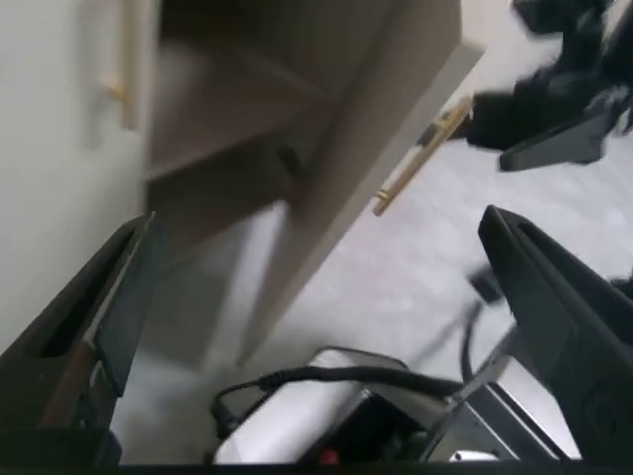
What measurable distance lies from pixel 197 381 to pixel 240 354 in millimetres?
102

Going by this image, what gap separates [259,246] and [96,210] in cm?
55.1

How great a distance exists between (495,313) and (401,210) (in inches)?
15.93

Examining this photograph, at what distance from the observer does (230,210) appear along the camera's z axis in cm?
89.4

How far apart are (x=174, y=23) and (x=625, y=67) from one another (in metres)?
0.663

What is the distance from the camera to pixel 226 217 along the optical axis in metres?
0.884

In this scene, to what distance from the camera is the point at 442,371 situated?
1083 millimetres

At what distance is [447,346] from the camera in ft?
3.710

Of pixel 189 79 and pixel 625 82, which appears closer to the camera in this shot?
pixel 625 82

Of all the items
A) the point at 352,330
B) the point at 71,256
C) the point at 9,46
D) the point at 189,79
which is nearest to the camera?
the point at 9,46

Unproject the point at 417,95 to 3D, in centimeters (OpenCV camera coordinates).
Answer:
(7.1, -10.0, 30.7)

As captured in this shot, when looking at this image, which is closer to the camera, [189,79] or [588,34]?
[588,34]

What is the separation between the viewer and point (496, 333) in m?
1.226

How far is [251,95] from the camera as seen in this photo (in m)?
0.686

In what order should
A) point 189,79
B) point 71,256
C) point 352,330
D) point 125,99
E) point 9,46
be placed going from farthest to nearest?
point 352,330
point 189,79
point 71,256
point 125,99
point 9,46

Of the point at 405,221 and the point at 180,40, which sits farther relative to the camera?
the point at 405,221

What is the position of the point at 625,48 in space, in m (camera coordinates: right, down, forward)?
(0.232, -0.142, 0.330)

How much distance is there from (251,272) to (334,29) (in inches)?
20.56

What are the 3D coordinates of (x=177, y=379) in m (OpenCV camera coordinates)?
(-0.264, 0.269, 0.793)

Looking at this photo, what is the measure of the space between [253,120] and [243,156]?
318mm

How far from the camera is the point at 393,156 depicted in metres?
0.335

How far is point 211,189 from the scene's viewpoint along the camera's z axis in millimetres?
897

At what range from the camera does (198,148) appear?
0.590m
